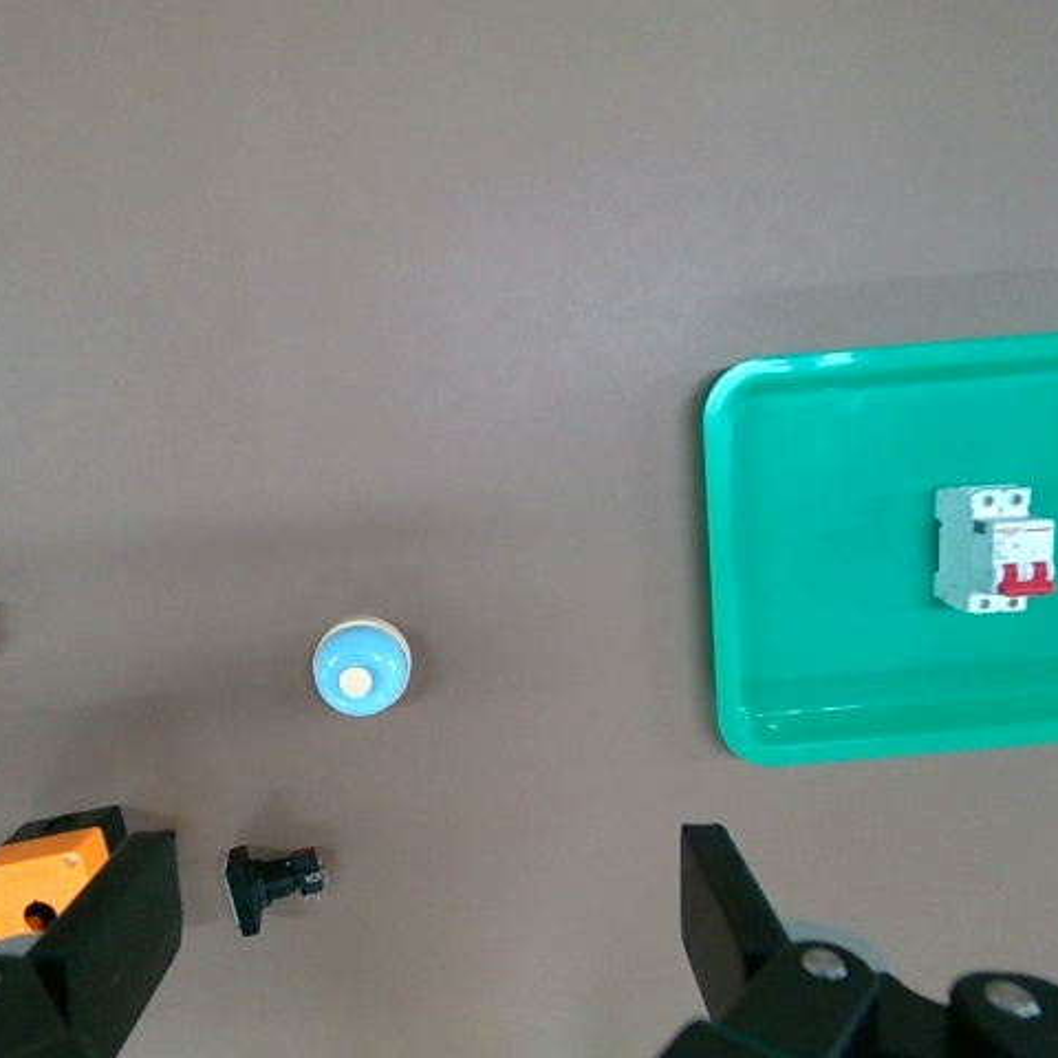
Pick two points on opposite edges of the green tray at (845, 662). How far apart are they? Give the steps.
True size ≈ 26.6 cm
Edges: (936, 345), (969, 749)
Size in pixels = √((969 − 936)² + (749 − 345)²) = 405 px
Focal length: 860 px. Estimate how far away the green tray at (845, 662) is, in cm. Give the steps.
Depth = focal length × true size ÷ size in pixels = 860 × 26.6 ÷ 405 = 56.5 cm
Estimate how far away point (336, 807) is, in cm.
58.9
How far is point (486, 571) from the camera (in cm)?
56.5
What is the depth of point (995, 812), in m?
0.592
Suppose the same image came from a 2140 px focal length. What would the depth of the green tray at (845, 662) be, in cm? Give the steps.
Depth = focal length × true size ÷ size in pixels = 2140 × 26.6 ÷ 405 = 140.6 cm
